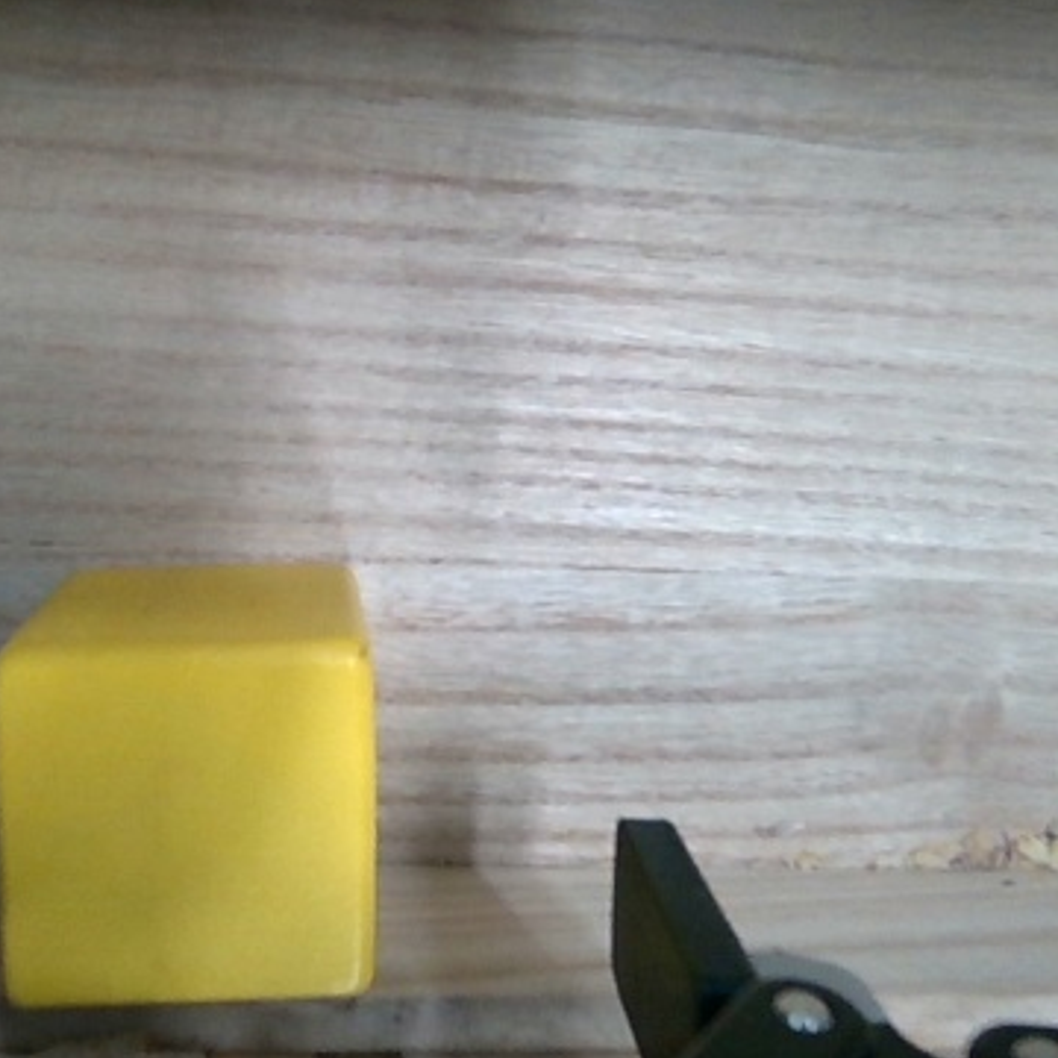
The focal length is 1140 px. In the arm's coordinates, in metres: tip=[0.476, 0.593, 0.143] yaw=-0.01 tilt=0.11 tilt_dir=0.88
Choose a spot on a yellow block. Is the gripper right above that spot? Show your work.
Yellow block: pixel (189, 783)
Going straight down, the gripper lands at: (291, 847)
Offset right in the picture ≈ -0.013 m
Offset up in the picture ≈ 0.016 m
Picture right, in the arm's axes = (cos(yaw), sin(yaw)) = (cos(-0.01), sin(-0.01)) = (1.000, -0.010)
Picture up, in the arm's axes = (-sin(yaw), cos(yaw)) = (0.010, 1.000)
Move = offset right × picture right + offset up × picture up = -0.013 × (1.000, -0.010) + 0.016 × (0.010, 1.000) = (-0.013, 0.016) m
Goal = tip + move = (0.476, 0.593) + (-0.013, 0.016) = (0.463, 0.609) m
Distance to move = √((-0.013)² + 0.016²) = 0.021 m
Lined up (within 0.02 m)? 0.021 ≥ 0.02, so no
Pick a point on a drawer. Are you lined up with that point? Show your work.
Drawer: pixel (595, 312)
Going straight down, the gripper lands at: (291, 847)
Offset right in the picture ≈ 0.052 m
Offset up in the picture ≈ 0.079 m
Picture right, in the arm's axes = (cos(yaw), sin(yaw)) = (cos(-0.01), sin(-0.01)) = (1.000, -0.010)
Picture up, in the arm's axes = (-sin(yaw), cos(yaw)) = (0.010, 1.000)
Move = offset right × picture right + offset up × picture up = 0.052 × (1.000, -0.010) + 0.079 × (0.010, 1.000) = (0.053, 0.078) m
Goal = tip + move = (0.476, 0.593) + (0.053, 0.078) = (0.529, 0.671) m
Distance to move = √(0.053² + 0.078²) = 0.094 m
Lined up (within 0.02 m)? 0.094 ≥ 0.02, so no
